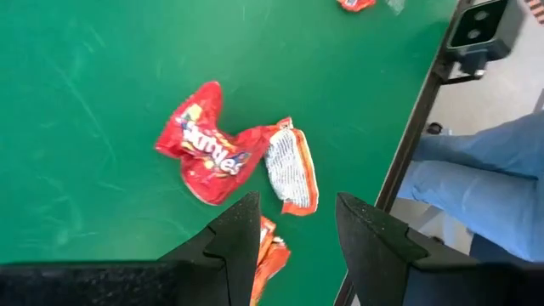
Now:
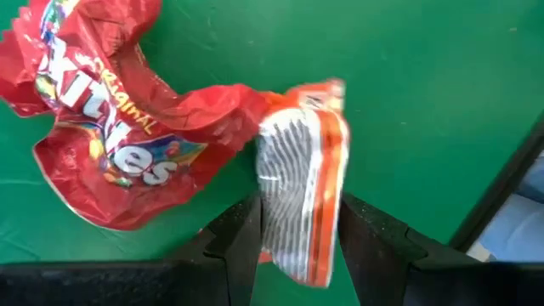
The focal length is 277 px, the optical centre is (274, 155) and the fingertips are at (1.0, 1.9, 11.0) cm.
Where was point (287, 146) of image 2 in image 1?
[283, 146]
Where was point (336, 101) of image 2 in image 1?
[291, 125]
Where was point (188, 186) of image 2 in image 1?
[243, 175]
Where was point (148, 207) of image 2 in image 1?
[229, 188]
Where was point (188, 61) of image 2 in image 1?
[231, 121]
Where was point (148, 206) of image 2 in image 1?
[229, 187]
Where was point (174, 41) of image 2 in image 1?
[225, 114]
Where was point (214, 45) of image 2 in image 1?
[241, 112]
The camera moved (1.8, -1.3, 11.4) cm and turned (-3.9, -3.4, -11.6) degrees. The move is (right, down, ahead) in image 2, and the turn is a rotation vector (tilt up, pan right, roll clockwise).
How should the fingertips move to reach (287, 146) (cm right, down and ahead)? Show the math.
In image 1: (283, 146)
Lens distortion: small, but the point shifts too little to triangulate reliably
Depth by eye ~ 9.0 cm
Right of the camera = (x - centre x) * depth / focal length = (287 - 274) * 9.0 / 277 = 0.4 cm
Down from the camera = (y - centre y) * depth / focal length = (146 - 155) * 9.0 / 277 = -0.3 cm
From the fingertips = (right, down, depth) - fingertips = (0.4, -0.3, 9.0) - (1.0, 1.9, 11.0) = (-0.6, -2.2, -2.0) cm
If I closed now, would that point be between the fingertips? no
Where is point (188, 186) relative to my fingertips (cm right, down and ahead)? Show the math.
In image 1: (243, 175)
Lens distortion: small
Without the rotation = (243, 175) rotated by (3.9, 3.4, 11.6) degrees = (258, 151)
Parallax in x = 258 - 188 = 70 px
Pixels from centre = 258 - 274 = -16 px
Depth = (focal length * move right - pixels from centre * move ahead) / parallax = (277 * 1.8 - (-16) * 11.4) / 70 = (498.6 - (-182.4)) / 70 = 681 / 70 = 9.7 cm
Right of the camera = (x - centre x) * depth / focal length = (188 - 274) * 9.7 / 277 = -3.0 cm
Down from the camera = (y - centre y) * depth / focal length = (186 - 155) * 9.7 / 277 = 1.1 cm
From the fingertips = (right, down, depth) - fingertips = (-3.0, 1.1, 9.7) - (1.0, 1.9, 11.0) = (-4.0, -0.8, -1.3) cm
If I closed now, would that point be between the fingertips? maybe
